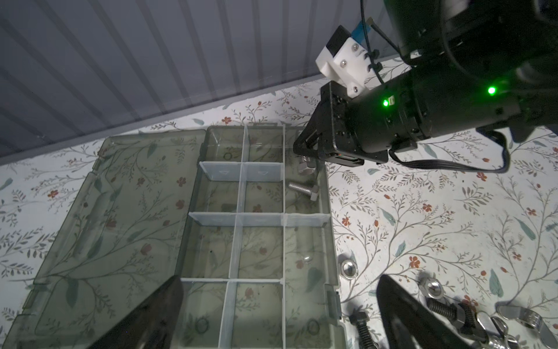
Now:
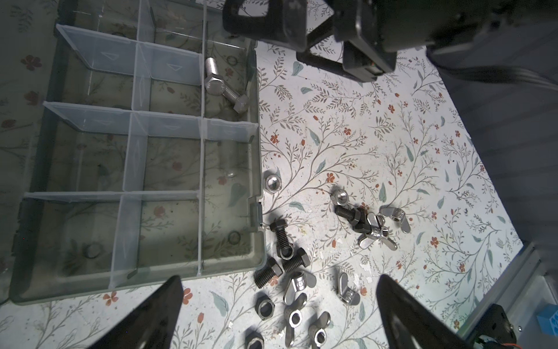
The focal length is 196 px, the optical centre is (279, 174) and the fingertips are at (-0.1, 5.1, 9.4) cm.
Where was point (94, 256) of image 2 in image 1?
[202, 331]
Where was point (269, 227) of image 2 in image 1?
[349, 319]
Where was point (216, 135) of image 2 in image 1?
[293, 224]
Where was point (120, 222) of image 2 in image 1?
[225, 305]
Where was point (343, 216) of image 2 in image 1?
[440, 313]
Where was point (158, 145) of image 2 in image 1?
[249, 233]
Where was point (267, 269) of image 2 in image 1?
out of view
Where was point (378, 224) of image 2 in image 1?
[498, 330]
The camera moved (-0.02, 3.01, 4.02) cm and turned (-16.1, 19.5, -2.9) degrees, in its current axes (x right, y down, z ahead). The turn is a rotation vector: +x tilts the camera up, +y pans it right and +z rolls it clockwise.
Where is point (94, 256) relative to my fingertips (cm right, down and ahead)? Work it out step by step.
Match in image 1: (202, 331)
Lens distortion: small
Without the rotation = (202, 331) rotated by (16.1, -19.5, 2.9) degrees = (126, 271)
Disparity in x = 126 − 94 = 32 px
Pixels from centre = 126 − 279 = -153 px
Depth = (focal length × move right − pixels from centre × move ahead) / disparity = (196 × (-0.02) − (-153) × 4.02) / 32 = (-3.92 − (-615.06)) / 32 = 611.14 / 32 = 19.1 cm
Right of the camera ≈ -18.1 cm
Down from the camera ≈ 7.5 cm
Offset = (right, down, depth) − fingertips = (-18.1, 7.5, 19.1) − (-0.1, 5.1, 9.4) = (-18.0, 2.4, 9.7) cm
Between the fingers? no
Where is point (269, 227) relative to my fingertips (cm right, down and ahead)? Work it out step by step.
Match in image 1: (349, 319)
Lens distortion: small, but non-square pixels can throw off triangulation
Estimated depth ≈ 25.6 cm
Right of the camera ≈ -1.3 cm
Down from the camera ≈ 6.5 cm
Offset = (right, down, depth) − fingertips = (-1.3, 6.5, 25.6) − (-0.1, 5.1, 9.4) = (-1.2, 1.4, 16.2) cm
Between the fingers? no
